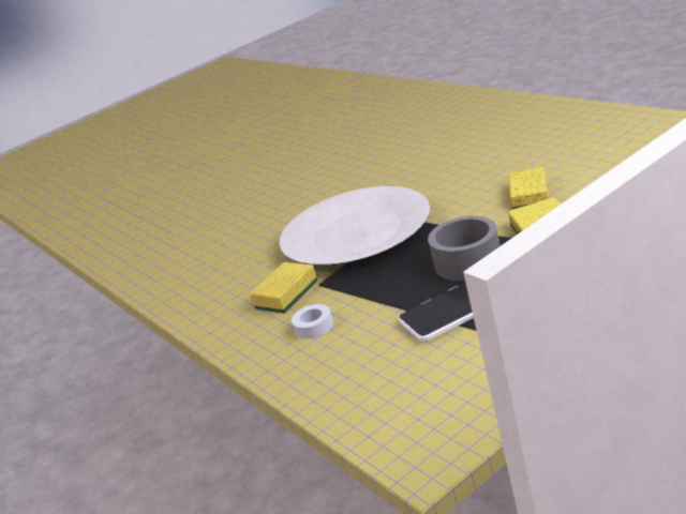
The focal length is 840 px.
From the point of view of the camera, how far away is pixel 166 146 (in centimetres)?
201.3

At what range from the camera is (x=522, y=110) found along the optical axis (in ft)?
5.319

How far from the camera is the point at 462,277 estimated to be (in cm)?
114.2

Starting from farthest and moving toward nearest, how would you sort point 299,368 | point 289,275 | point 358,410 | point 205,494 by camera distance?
point 205,494, point 289,275, point 299,368, point 358,410

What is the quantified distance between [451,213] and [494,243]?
0.201 meters

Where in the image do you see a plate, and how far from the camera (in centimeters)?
(354, 225), 136.7 centimeters

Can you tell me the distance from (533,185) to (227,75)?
54.48 inches

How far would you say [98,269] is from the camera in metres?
1.498

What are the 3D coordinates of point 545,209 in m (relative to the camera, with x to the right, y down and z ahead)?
(0.290, -0.068, 1.205)

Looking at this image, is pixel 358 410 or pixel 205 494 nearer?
pixel 358 410

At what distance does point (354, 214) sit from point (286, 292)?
0.259 metres

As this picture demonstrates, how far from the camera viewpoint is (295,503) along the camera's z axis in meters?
1.897

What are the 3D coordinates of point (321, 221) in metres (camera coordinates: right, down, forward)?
(-0.037, -0.060, 1.403)

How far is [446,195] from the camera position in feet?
4.559

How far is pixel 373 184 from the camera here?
1.504m

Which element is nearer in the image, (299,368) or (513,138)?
(299,368)

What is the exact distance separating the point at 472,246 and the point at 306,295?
260 mm

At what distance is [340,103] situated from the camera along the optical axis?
6.400 feet

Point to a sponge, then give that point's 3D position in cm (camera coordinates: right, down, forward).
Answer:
[283, 287], at (-8.5, 4.4, 120.4)
